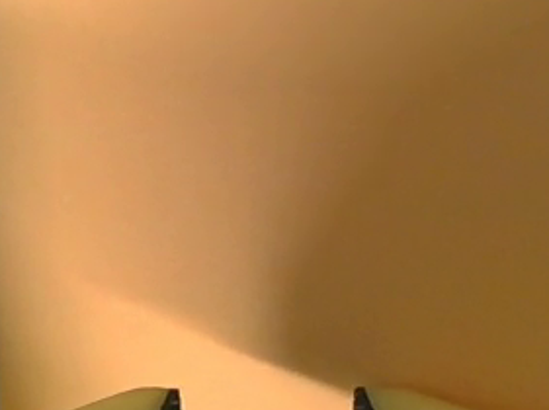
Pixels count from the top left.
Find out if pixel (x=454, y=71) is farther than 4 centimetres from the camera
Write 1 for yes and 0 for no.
1

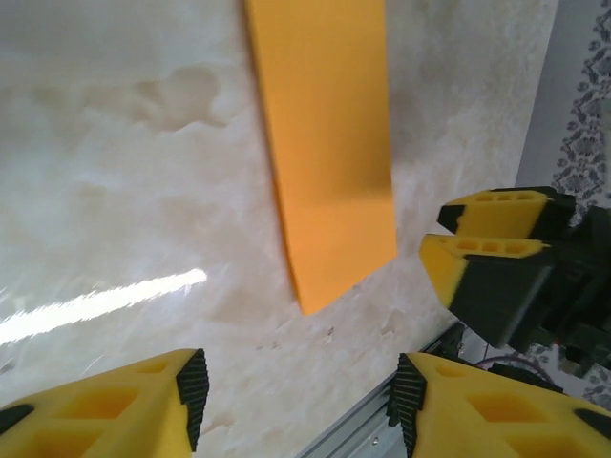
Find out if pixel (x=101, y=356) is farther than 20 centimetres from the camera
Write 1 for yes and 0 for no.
0

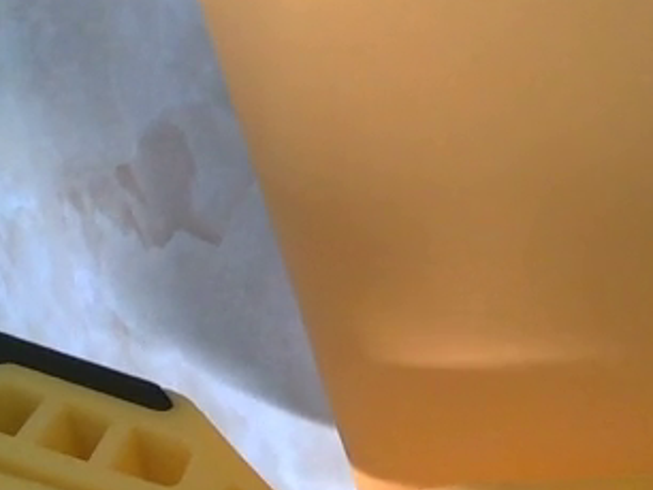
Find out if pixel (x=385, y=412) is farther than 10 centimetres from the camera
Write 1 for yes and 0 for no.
1

